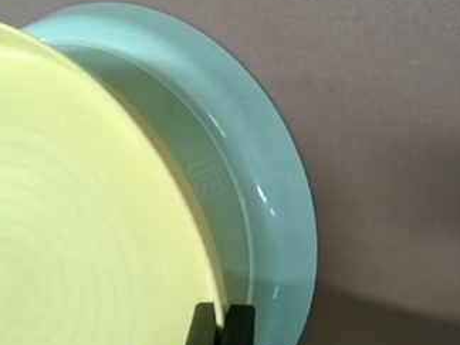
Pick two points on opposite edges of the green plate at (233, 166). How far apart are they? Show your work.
True span ~ 13.5 cm
Edge pixels: (104, 3), (312, 295)
Apparent span = sqrt((312 - 104)**2 + (295 - 3)**2) = 359 px
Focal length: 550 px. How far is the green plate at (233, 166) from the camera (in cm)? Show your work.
Depth = focal length * true span / apparent span = 550 * 13.5 / 359 = 20.7 cm
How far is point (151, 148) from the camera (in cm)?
15.4
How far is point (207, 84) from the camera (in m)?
0.198
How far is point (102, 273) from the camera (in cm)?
18.1
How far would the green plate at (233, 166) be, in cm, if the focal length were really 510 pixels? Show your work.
Depth = focal length * true span / apparent span = 510 * 13.5 / 359 = 19.2 cm
